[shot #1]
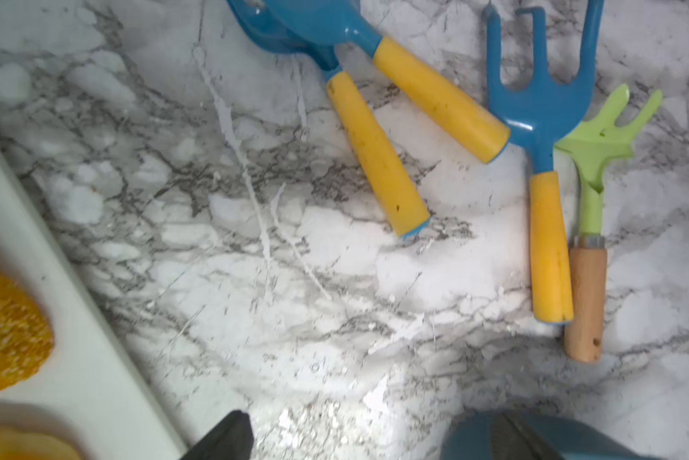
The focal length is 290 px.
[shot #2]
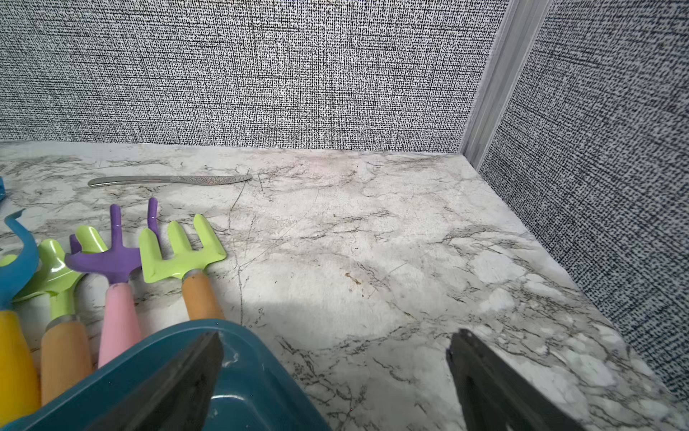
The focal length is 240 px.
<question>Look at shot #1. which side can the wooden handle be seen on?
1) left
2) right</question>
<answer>2</answer>
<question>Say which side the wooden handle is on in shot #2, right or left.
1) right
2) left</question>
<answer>2</answer>
